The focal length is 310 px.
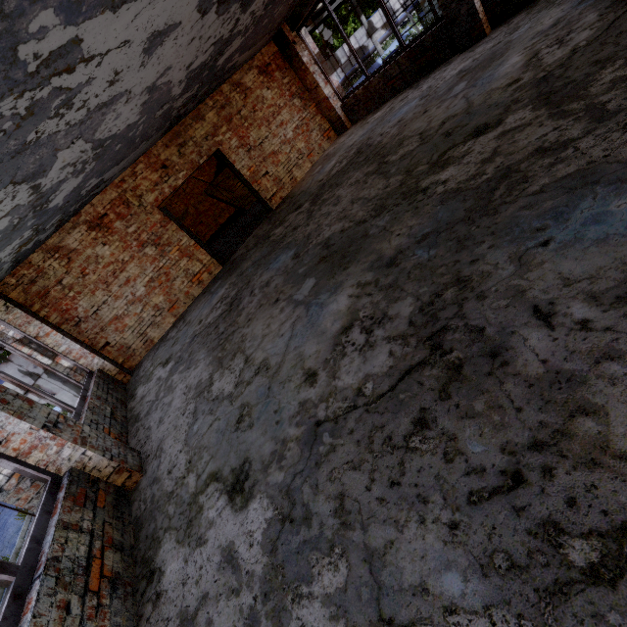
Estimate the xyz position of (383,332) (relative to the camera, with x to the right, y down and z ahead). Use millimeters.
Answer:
(559, 152, 2500)

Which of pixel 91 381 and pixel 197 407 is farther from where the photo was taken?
pixel 91 381

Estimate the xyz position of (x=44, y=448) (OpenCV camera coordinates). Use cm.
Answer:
(-272, 136, 317)

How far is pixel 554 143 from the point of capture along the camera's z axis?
8.61ft

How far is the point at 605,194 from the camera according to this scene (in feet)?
6.43

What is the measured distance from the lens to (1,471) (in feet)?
9.87

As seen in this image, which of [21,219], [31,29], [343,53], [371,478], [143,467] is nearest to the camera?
[371,478]

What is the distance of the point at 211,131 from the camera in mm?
8508

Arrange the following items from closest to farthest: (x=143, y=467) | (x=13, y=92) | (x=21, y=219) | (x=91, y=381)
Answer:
1. (x=13, y=92)
2. (x=143, y=467)
3. (x=21, y=219)
4. (x=91, y=381)

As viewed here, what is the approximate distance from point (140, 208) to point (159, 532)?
24.3 ft

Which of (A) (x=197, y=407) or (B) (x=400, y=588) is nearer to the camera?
(B) (x=400, y=588)

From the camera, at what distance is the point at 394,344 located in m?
2.33

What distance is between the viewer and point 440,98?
564cm

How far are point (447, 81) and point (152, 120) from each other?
19.1 ft

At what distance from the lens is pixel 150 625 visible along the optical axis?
2.12 metres

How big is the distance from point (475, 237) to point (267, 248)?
4999 millimetres

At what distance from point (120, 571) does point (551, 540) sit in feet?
9.95

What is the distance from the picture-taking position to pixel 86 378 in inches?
251

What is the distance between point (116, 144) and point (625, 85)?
698cm

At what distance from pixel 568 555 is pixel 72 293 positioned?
9.02 meters

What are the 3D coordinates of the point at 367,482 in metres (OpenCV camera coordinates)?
(0.30, 0.95, 1.76)

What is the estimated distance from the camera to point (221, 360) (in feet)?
14.4

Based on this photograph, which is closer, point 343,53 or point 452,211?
point 452,211
